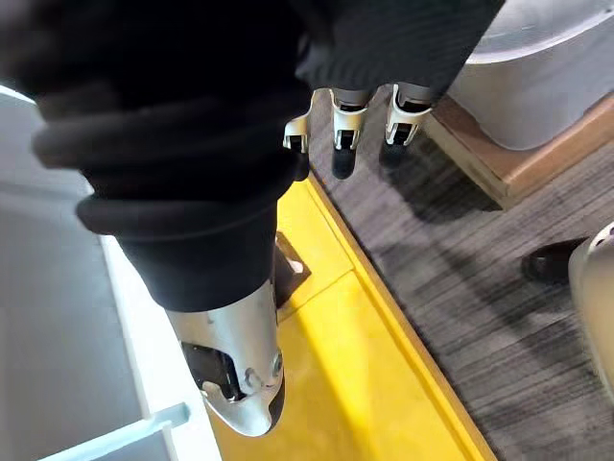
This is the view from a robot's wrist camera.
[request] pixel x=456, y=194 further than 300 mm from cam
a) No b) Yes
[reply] b
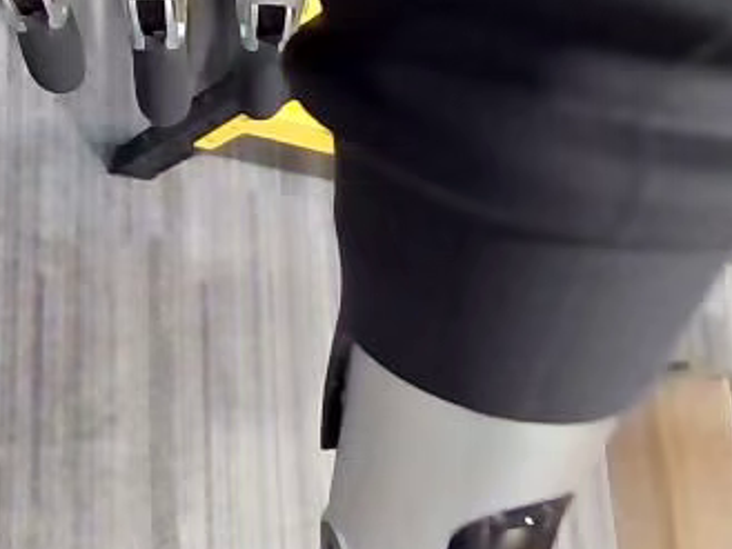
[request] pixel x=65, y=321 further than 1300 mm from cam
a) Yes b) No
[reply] b
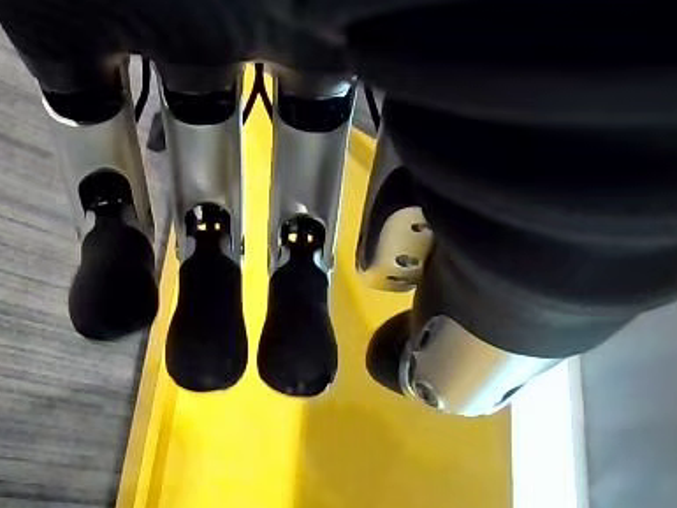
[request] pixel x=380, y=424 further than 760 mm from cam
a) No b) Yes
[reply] a
